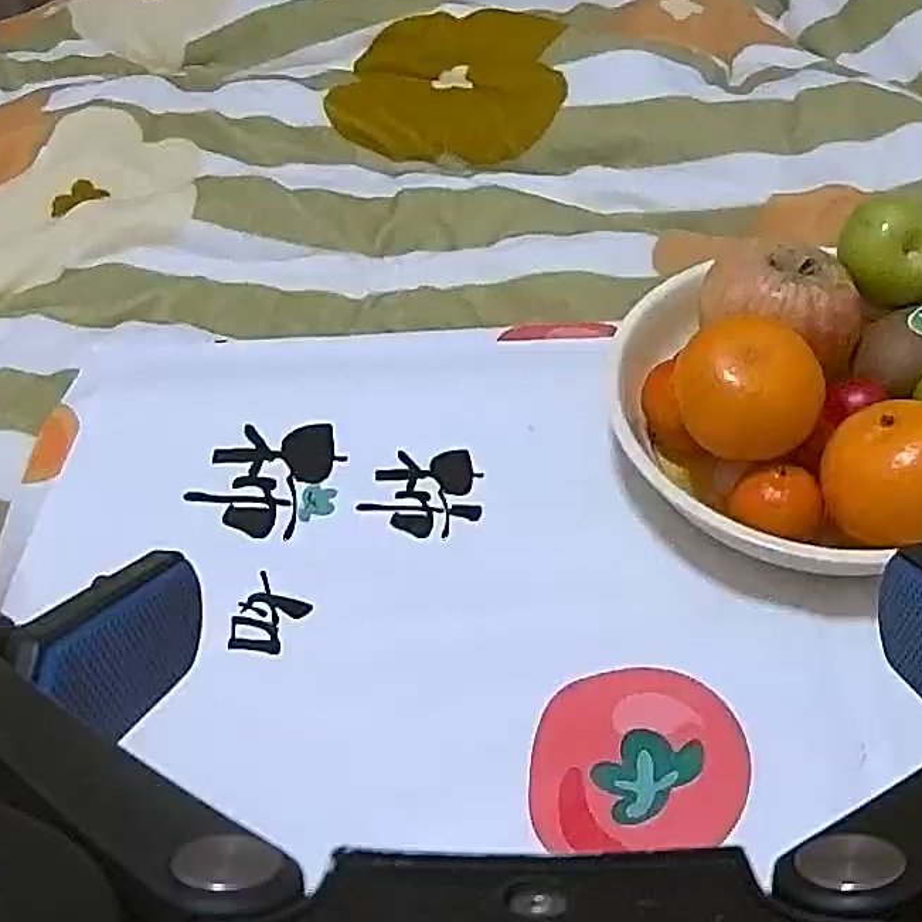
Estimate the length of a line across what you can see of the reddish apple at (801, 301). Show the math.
True size: about 7.1 cm
Opposite edges: (709, 268), (864, 324)
Apparent size = sqrt((864 - 709)^2 + (324 - 268)^2) = 165 px
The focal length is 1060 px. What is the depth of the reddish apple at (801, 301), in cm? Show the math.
Distance = focal length * true size / apparent size = 1060 * 7.1 / 165 = 45.6 cm
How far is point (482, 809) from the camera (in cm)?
32.6
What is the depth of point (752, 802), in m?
0.32
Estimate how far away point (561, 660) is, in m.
0.37
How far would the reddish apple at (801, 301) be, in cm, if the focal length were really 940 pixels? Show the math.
Distance = focal length * true size / apparent size = 940 * 7.1 / 165 = 40.4 cm
